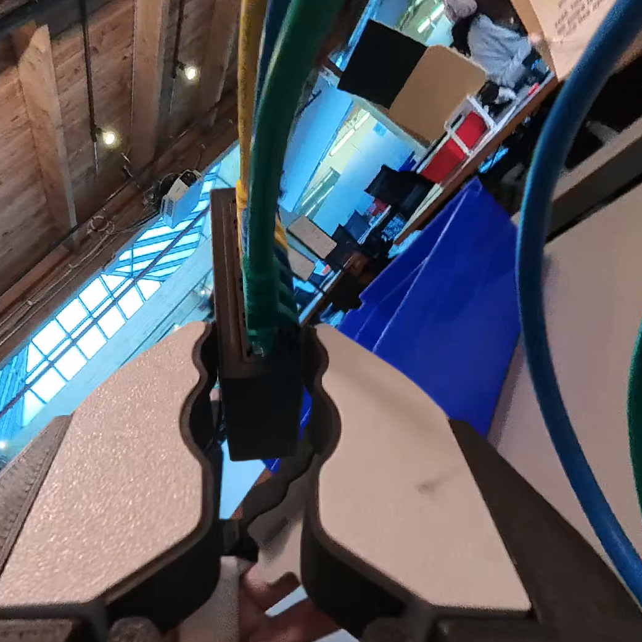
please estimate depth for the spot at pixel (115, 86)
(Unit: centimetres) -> 462.0 centimetres
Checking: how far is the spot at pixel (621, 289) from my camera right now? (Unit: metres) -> 0.359 metres
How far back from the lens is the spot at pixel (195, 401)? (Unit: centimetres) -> 9.5 centimetres
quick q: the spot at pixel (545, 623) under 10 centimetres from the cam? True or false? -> true
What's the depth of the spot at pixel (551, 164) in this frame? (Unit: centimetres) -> 9.6 centimetres
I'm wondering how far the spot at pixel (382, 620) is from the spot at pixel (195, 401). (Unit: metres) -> 0.052 metres
